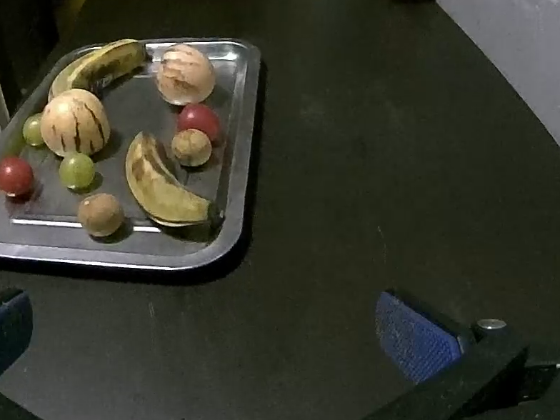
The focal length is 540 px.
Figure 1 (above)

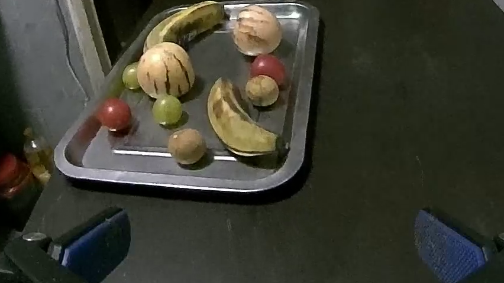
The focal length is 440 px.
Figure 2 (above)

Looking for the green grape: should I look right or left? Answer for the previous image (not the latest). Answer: left
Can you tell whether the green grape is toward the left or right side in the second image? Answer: left
